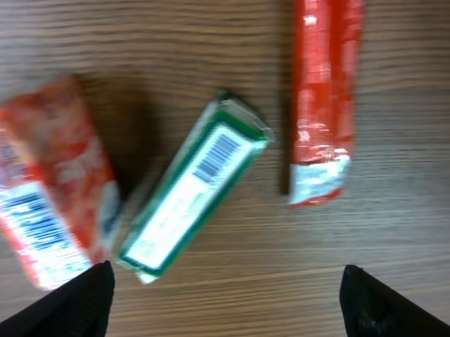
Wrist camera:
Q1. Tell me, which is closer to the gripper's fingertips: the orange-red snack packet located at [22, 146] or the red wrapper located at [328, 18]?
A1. the orange-red snack packet

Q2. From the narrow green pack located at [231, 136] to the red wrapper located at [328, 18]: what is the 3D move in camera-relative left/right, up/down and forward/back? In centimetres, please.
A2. right: 3.9cm; up: 4.8cm; forward: 0.2cm

